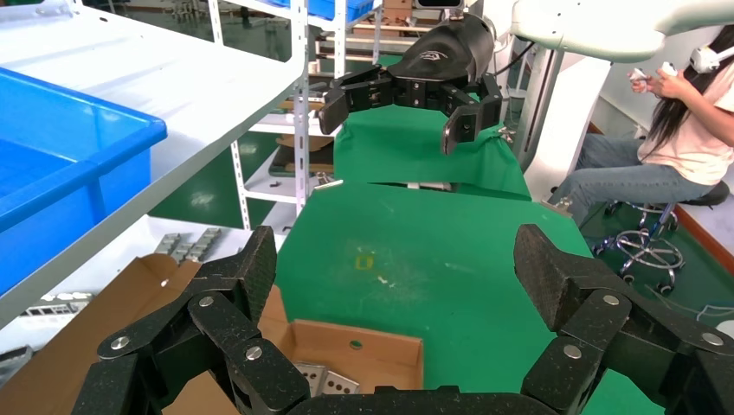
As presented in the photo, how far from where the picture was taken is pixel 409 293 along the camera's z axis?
2.107 ft

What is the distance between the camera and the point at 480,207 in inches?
33.79

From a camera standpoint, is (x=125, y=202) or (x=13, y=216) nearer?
(x=13, y=216)

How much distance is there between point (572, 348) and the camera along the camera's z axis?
3.33 inches

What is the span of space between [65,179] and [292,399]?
26.3cm

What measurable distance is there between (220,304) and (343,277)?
1.860 feet

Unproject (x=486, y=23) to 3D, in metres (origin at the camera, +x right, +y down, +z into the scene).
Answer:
(0.132, -0.212, 0.420)

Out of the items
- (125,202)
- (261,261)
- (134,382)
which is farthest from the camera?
(125,202)

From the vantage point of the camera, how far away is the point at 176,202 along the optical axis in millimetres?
2152

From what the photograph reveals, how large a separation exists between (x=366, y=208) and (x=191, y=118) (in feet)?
1.403

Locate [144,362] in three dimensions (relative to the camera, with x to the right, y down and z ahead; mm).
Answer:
(-54, 36, 90)

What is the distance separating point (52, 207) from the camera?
252 millimetres

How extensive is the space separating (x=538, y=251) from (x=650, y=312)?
0.134 ft

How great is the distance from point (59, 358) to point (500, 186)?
1.291 m

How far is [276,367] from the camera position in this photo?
83mm

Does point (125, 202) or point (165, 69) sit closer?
point (125, 202)

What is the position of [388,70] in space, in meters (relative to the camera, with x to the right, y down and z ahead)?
(0.019, -0.134, 0.355)

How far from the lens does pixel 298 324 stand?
52.0cm

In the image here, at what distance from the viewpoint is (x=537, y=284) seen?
13.7 cm

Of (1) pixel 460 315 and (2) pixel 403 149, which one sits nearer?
(1) pixel 460 315

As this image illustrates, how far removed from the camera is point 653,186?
148.8 cm

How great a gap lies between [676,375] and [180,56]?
78.2 cm

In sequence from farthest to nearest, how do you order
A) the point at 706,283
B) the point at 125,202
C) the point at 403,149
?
the point at 706,283, the point at 403,149, the point at 125,202
